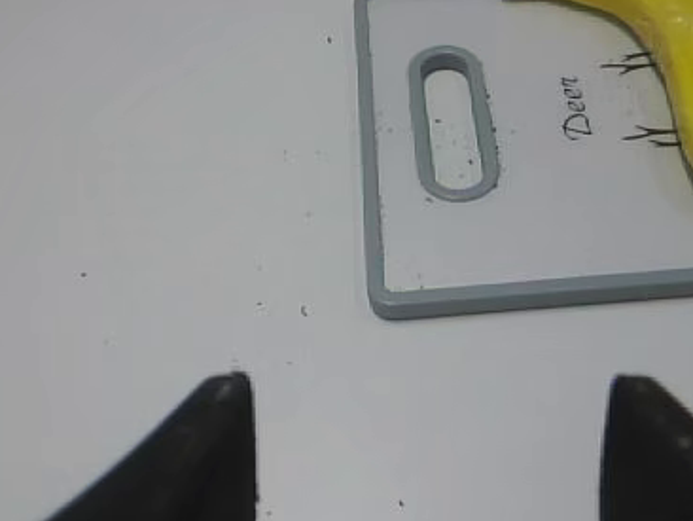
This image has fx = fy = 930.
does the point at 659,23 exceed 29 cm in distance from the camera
yes

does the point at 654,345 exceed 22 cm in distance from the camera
yes

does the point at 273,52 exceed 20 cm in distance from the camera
yes

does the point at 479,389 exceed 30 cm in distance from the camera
yes

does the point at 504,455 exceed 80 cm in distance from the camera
no

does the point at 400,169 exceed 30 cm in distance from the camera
yes

